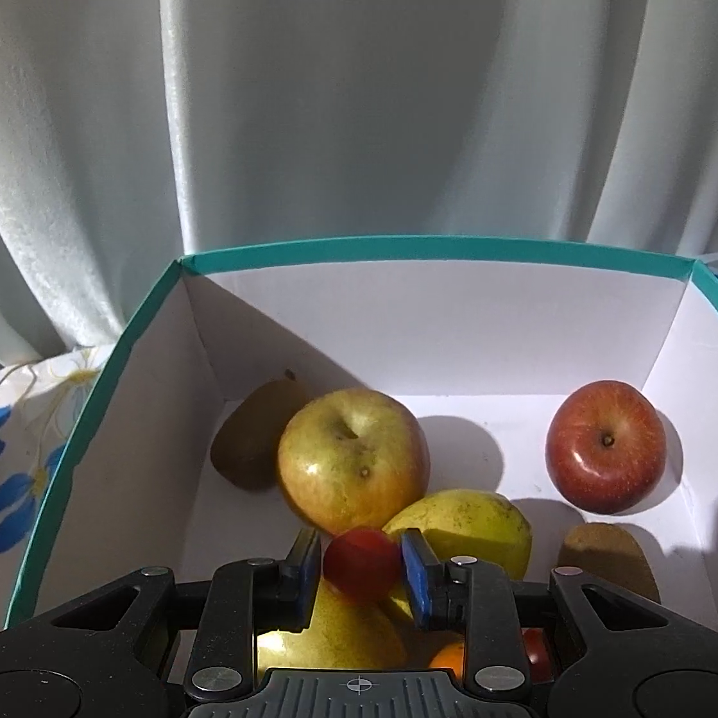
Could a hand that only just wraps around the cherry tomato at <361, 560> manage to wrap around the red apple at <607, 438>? No.
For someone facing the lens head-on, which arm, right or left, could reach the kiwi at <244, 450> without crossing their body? Right.
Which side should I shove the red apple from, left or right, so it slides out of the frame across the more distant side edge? Right.
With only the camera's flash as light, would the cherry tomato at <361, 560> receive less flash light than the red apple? No.
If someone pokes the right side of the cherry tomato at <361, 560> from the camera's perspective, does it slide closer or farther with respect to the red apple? Farther.
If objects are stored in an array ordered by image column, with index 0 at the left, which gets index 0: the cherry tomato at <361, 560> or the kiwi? The kiwi.
